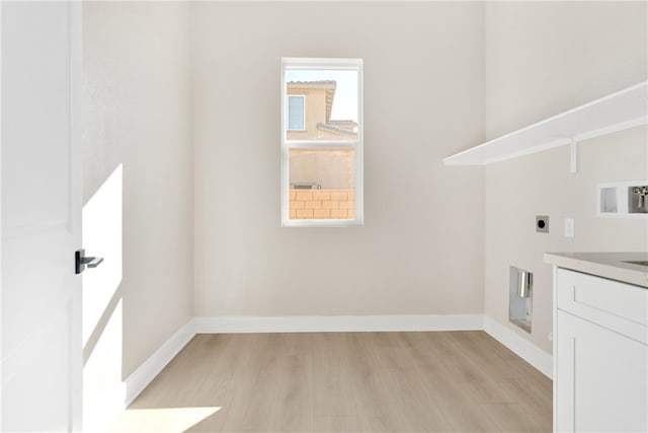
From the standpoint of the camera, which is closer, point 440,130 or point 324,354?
point 324,354

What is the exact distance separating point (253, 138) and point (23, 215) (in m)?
2.36

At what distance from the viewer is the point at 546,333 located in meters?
2.34

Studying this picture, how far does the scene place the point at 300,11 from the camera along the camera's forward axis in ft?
10.3

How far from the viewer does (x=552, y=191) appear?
2271 mm

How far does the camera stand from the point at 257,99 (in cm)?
314

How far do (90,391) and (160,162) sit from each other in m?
1.38

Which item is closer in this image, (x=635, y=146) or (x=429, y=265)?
(x=635, y=146)

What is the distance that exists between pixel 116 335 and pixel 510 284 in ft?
8.60

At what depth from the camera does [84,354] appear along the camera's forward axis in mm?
1591

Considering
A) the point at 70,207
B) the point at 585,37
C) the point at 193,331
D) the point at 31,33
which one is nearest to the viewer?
the point at 31,33

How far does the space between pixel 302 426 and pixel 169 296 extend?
135 centimetres

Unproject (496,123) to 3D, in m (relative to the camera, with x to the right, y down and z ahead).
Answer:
(1.40, -0.75, 2.99)

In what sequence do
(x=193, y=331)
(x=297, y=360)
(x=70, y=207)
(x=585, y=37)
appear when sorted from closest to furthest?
(x=70, y=207) < (x=585, y=37) < (x=297, y=360) < (x=193, y=331)

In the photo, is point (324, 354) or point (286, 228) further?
point (286, 228)

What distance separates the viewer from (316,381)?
2234 mm

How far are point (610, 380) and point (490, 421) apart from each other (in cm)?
87

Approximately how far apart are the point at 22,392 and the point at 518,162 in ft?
9.41

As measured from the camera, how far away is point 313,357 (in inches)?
102

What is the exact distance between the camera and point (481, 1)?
320 cm

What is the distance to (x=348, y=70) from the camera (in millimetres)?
3252

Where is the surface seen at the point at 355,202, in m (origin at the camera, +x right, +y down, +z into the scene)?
(0.28, -0.12, 3.24)

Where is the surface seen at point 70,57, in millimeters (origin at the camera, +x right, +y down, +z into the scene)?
(-778, -488, 1135)
